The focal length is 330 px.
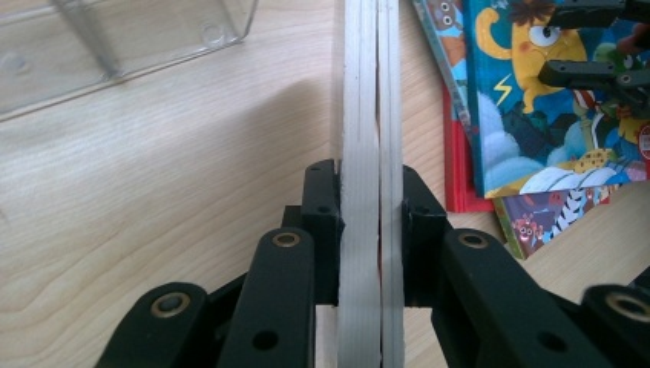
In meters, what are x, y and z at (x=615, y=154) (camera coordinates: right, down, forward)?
(0.247, -0.025, 0.281)

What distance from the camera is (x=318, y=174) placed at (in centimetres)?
10.5

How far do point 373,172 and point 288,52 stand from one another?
16.2 cm

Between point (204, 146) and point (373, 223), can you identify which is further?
point (204, 146)

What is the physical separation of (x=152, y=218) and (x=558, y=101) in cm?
30.5

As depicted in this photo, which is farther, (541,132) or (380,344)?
(541,132)

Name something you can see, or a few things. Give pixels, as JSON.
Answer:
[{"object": "clear acrylic book rack", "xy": [115, 39]}]

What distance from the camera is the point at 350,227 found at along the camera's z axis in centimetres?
8.4

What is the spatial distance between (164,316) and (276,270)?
0.067ft

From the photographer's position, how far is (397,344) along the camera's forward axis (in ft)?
0.267

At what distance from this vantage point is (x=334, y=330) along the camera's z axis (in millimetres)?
85

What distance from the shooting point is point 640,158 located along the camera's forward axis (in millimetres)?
291

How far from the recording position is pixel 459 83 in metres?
0.239

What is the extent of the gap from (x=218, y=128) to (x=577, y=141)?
0.906ft

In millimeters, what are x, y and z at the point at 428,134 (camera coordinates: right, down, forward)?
(79, -38, 255)

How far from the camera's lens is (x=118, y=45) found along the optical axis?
18.9 cm

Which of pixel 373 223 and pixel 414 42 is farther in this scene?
pixel 414 42

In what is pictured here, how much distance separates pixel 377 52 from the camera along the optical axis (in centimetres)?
9.5
